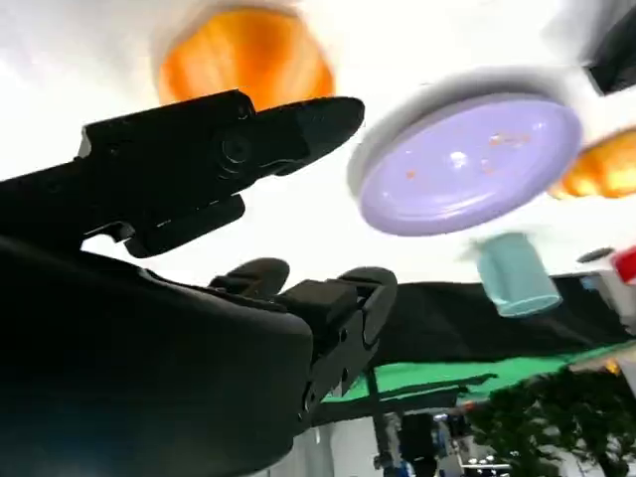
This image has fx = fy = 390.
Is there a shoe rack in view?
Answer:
no
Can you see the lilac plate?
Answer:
yes
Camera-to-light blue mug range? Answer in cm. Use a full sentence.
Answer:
The estimated depth of the light blue mug from the camera is 51.8 centimeters.
